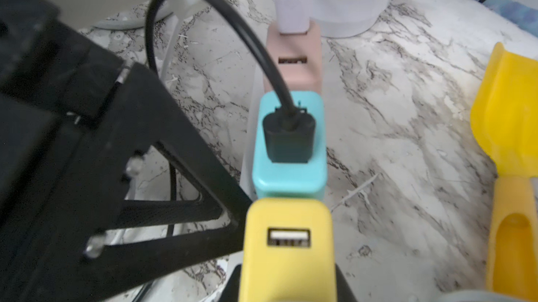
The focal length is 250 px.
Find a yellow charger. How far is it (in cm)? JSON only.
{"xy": [289, 274], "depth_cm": 6.5}
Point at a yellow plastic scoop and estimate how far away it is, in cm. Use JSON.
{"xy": [535, 104], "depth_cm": 17.3}
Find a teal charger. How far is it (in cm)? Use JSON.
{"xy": [279, 179], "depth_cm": 7.9}
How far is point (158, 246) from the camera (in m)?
0.078
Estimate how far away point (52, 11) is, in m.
0.053
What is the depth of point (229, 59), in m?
0.211
